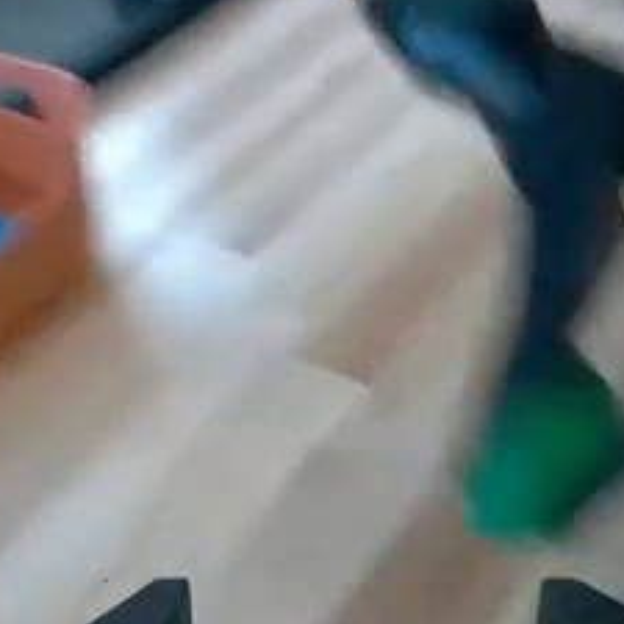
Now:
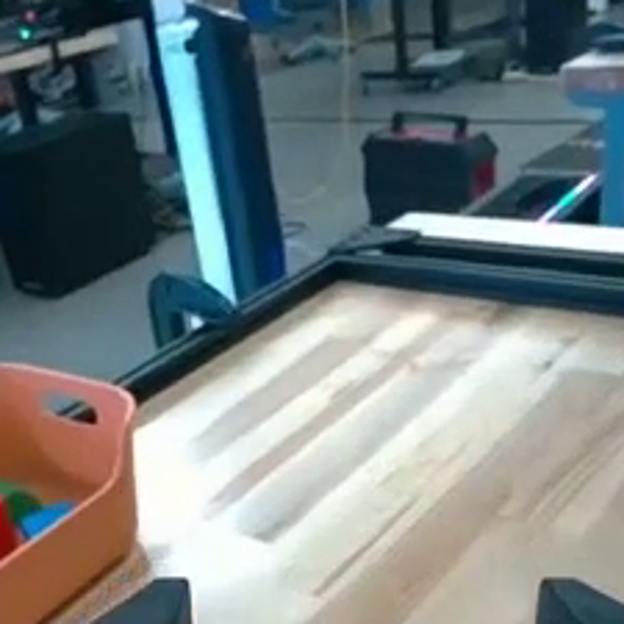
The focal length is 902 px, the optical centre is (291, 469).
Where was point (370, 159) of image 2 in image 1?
out of view
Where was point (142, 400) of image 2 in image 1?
[101, 86]
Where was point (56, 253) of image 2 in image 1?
out of view
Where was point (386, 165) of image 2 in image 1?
out of view
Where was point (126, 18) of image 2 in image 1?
out of view
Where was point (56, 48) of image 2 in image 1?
out of view
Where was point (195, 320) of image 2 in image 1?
out of view
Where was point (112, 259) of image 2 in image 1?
out of view
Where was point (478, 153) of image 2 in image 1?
out of view
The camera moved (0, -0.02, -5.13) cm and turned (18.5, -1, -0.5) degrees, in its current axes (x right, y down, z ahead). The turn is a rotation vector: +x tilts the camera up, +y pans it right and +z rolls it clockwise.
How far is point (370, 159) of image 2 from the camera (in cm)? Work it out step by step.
In image 1: out of view, so can't triangulate
Estimated depth ≈ 346.8 cm
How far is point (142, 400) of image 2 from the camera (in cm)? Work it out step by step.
In image 1: (101, 86)
Lens distortion: small
Corrected for the turn = (101, 86) rotated by (-18.5, 1, 0.5) degrees = (133, 397)
Shift in x = 133 − 142 = -9 px, too small to triangulate
Estimated depth ≈ 62.7 cm
